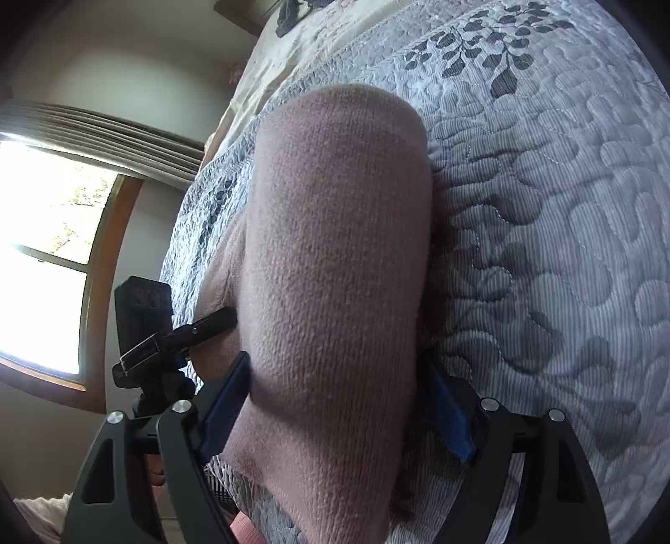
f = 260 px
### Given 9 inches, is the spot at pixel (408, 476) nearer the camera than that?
Yes.

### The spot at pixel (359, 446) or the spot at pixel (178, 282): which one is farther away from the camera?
The spot at pixel (178, 282).

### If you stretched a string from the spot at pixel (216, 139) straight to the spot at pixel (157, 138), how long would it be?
Around 30.6 inches.

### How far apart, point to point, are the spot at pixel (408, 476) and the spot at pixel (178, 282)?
Around 28.1 inches.

